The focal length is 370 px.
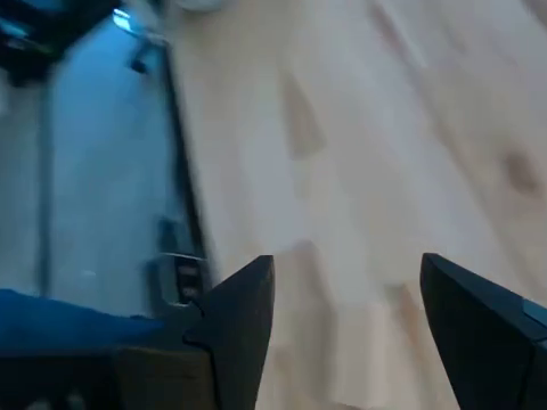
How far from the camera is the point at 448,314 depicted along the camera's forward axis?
0.083 metres

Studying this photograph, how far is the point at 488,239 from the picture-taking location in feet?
0.751

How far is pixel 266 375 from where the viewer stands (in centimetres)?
28.0

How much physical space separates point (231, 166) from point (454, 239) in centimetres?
21.0

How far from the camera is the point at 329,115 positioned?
12.61 inches

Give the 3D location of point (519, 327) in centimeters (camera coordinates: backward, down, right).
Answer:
(-5.9, 2.1, 4.3)

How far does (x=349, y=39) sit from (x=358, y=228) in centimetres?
18.1

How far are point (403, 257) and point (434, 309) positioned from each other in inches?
6.74

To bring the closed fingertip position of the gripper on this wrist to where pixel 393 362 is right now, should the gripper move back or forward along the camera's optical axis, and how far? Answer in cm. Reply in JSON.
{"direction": "forward", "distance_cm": 13.0}

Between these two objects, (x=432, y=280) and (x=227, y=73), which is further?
(x=227, y=73)

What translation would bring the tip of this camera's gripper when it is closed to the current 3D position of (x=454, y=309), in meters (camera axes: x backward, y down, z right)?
(0.027, 0.005, 0.018)

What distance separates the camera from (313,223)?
29.8 centimetres

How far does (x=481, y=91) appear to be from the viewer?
25.9cm

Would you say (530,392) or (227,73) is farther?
(227,73)

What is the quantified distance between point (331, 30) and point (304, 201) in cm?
17.2

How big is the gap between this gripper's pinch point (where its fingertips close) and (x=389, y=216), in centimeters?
17.2

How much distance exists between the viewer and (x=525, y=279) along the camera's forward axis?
21.2 cm

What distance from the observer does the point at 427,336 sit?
9.09 inches

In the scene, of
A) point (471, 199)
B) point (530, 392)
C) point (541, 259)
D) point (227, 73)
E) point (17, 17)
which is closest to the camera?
point (530, 392)

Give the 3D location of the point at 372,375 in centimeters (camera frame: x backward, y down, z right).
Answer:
(-24.2, 11.5, 6.7)

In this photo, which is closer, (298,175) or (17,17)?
(298,175)

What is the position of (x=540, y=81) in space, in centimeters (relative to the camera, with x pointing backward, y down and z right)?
(-23.9, -8.8, 18.9)

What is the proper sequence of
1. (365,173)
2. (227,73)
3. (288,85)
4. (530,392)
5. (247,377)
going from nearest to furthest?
(530,392), (247,377), (365,173), (288,85), (227,73)

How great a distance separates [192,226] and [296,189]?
0.368 ft

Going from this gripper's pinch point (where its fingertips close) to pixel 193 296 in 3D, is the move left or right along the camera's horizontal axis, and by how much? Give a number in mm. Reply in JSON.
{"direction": "left", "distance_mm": 86}

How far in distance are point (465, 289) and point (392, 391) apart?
0.191m

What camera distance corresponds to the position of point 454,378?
0.267ft
